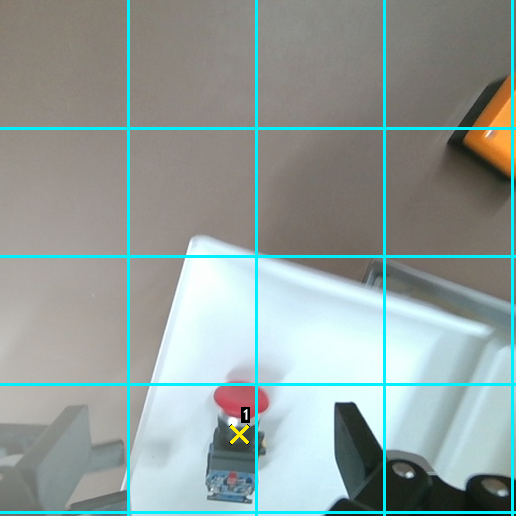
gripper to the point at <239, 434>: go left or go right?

right

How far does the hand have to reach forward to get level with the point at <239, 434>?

105 millimeters

